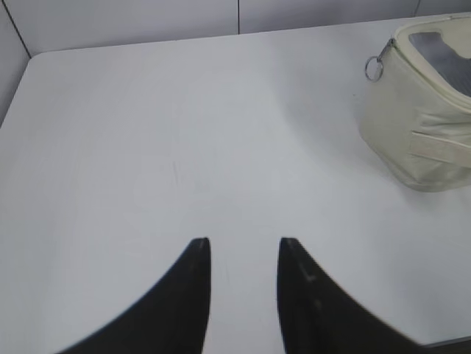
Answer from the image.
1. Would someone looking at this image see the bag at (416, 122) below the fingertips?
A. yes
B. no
B
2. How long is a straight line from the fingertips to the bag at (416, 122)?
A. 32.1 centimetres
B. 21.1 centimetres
A
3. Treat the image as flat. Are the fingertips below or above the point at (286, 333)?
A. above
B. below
A
